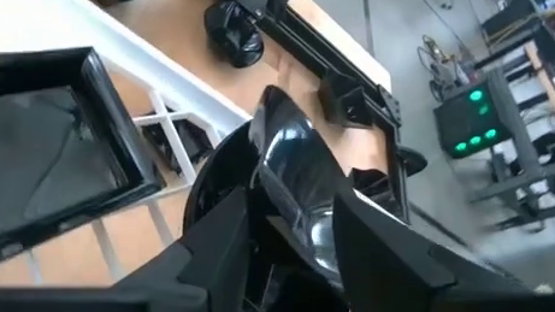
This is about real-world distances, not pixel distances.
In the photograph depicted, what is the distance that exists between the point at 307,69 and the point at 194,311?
580mm

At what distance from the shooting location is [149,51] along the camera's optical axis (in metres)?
0.173

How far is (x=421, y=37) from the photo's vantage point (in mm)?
4221

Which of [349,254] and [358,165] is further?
[358,165]

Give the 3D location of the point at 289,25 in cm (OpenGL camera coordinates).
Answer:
(1.8, 20.1, -60.6)

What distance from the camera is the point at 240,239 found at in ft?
0.272

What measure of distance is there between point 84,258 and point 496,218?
3.914 metres

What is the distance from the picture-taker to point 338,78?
1.979ft

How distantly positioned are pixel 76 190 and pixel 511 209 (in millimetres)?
4164

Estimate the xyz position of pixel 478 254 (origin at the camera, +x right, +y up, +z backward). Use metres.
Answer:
(1.498, -0.738, -3.000)

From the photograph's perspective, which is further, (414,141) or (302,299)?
(414,141)

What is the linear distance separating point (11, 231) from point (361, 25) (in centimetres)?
345.2

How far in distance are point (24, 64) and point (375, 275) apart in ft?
0.415

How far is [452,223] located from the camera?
2.913 metres

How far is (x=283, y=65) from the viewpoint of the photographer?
0.560m

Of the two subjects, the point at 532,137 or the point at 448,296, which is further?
the point at 532,137

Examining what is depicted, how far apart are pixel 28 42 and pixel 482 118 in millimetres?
3756

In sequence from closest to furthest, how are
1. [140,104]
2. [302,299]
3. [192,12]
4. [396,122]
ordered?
1. [302,299]
2. [140,104]
3. [192,12]
4. [396,122]

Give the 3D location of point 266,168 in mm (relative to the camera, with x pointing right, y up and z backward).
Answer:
(-3, -3, -110)

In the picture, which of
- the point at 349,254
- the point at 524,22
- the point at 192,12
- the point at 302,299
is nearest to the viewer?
the point at 349,254

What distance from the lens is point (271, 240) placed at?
0.367 feet

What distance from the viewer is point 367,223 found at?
0.084m

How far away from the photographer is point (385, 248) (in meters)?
0.074
